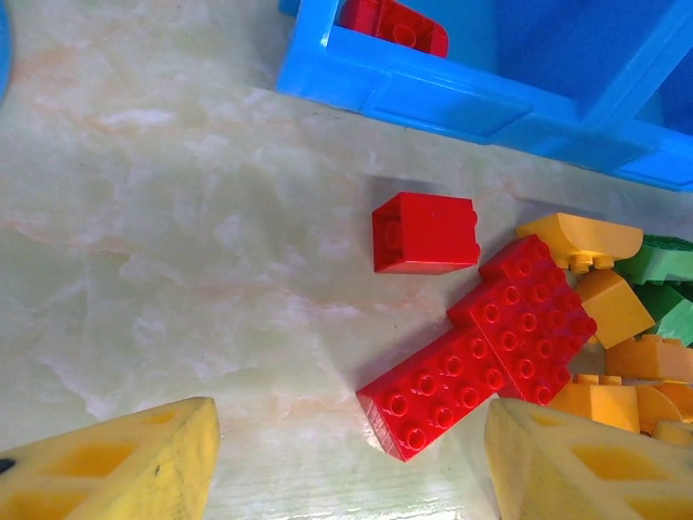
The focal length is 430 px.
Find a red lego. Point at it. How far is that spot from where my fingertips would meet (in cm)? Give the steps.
Where the fingertips would meet: pixel (351, 392), depth: about 9.5 cm
Red lego: pixel (425, 235), depth: about 18.8 cm
Forward = object depth - fingertip depth = 18.8 - 9.5 = 9.3 cm
Right of the fingertips: about 3.4 cm
Down from the fingertips: about -4.0 cm
Straight-line distance = sqrt(forward^2 + right^2 + down^2) = sqrt(9.3^2 + 3.4^2 + (-4.0)^2) = 10.7 cm
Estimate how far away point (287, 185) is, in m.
0.203
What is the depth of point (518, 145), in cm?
22.4
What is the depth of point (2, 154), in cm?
16.4
